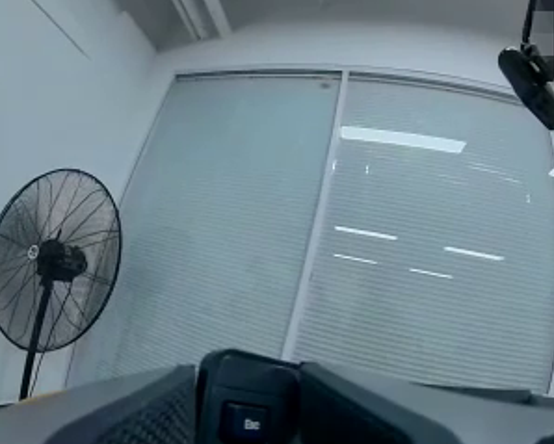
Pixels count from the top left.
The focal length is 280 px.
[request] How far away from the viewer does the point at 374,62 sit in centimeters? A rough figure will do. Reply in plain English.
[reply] I'd estimate 136 cm.
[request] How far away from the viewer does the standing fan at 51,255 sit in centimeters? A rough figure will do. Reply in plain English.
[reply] I'd estimate 91 cm.
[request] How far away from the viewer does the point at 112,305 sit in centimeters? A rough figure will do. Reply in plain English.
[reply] I'd estimate 120 cm.
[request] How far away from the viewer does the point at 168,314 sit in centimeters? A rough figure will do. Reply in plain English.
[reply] I'd estimate 114 cm.
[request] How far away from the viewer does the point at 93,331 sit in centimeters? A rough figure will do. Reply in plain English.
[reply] I'd estimate 117 cm.
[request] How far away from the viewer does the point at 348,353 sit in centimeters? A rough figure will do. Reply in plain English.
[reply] I'd estimate 97 cm.
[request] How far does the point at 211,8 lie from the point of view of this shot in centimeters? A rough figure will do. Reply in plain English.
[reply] Roughly 146 cm.
